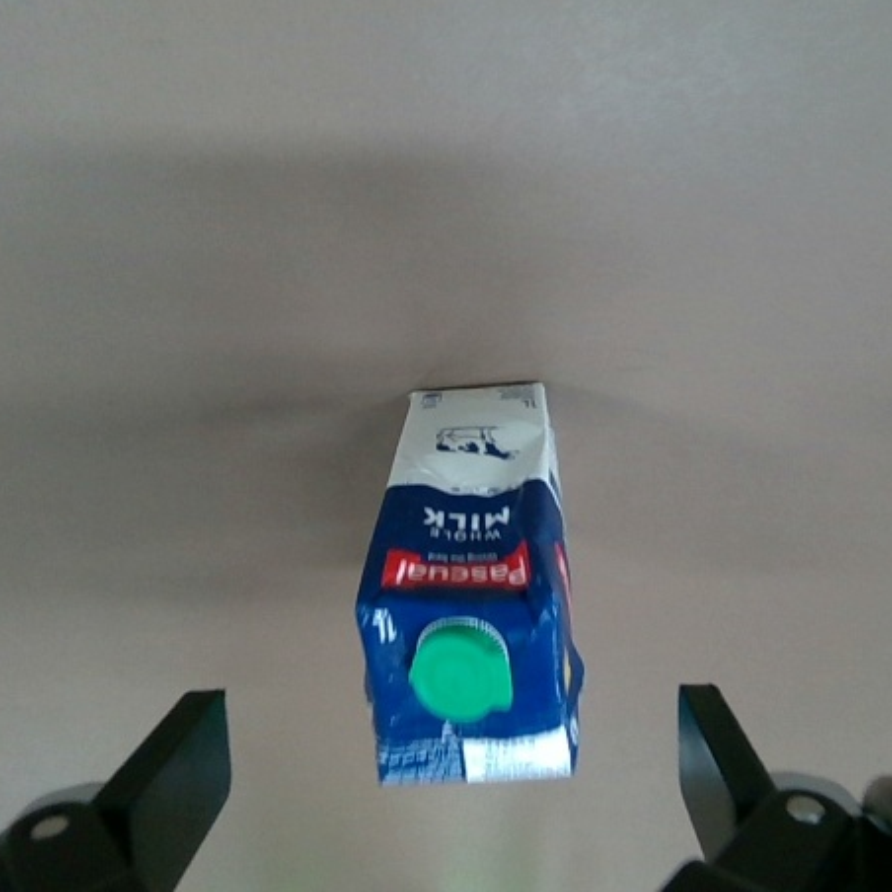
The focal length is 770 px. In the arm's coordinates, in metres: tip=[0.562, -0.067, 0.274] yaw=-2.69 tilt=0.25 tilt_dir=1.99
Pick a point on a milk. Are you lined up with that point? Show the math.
Milk: at (472, 539)
Spot straight below the gripper: (481, 349)
Gap right in the image ≈ 0.000 m
Gap up in the image ≈ -0.030 m
Image right, in the arm's axes = (cos(yaw), sin(yaw)) = (cos(-2.69), sin(-2.69)) = (-0.900, -0.436)
Image up, in the arm's axes = (-sin(yaw), cos(yaw)) = (0.436, -0.900)
Move = gap right · image right + gap up · image up = 0.000 · (-0.900, -0.436) + (-0.030) · (0.436, -0.900) = (-0.013, 0.027) m
Goal = tip + move = (0.562, -0.067) + (-0.013, 0.027) = (0.549, -0.040) m
Length of the move = √((-0.013)² + 0.027²) = 0.030 m
Lined up (within 0.02 m)? 0.030 ≥ 0.02, so no
